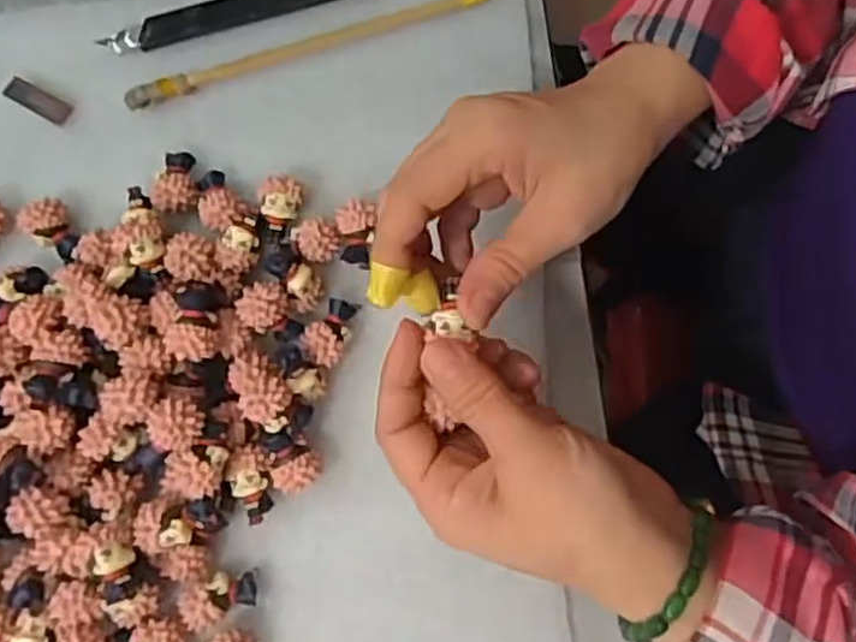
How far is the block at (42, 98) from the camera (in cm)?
37.8
